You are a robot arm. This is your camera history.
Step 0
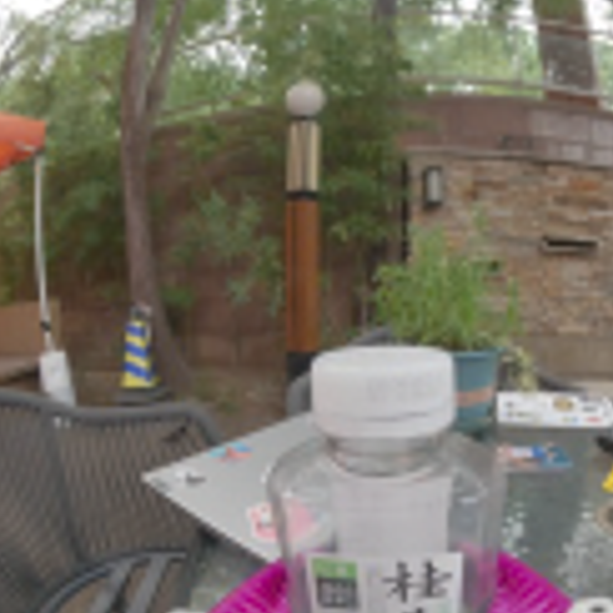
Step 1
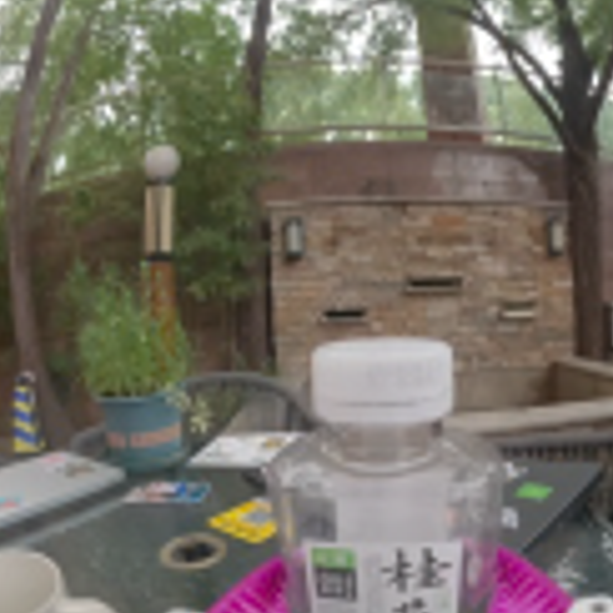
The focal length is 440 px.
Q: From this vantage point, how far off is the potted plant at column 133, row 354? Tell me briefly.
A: Approximately 0.63 m.
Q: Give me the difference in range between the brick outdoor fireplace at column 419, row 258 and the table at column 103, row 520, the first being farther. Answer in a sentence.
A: The brick outdoor fireplace at column 419, row 258 sits 2.98 m further back.
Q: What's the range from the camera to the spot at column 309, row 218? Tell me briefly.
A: Maybe 3.47 m.
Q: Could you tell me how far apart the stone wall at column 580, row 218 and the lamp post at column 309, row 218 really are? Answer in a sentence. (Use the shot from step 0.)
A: I get 2.15 m.
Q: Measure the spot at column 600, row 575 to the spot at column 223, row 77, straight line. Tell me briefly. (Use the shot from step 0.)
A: 3.46 m or so.
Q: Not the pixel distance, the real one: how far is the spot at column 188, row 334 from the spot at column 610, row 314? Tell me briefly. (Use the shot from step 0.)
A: roughly 3.53 m
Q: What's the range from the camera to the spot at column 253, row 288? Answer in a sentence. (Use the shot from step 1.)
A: The depth is 3.21 m.
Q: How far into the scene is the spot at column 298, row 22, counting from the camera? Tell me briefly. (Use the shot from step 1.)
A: Depth: 3.56 m.
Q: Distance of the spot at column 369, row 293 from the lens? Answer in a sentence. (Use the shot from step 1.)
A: The depth is 3.42 m.
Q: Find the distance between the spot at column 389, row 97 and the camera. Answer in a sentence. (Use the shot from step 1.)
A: It's 3.60 m away.
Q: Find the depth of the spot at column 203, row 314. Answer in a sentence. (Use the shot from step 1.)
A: Its depth is about 3.46 m.
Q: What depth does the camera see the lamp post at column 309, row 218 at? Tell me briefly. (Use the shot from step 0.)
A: Looks like 2.55 m.
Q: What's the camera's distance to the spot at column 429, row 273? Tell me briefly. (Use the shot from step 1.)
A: Depth: 3.41 m.
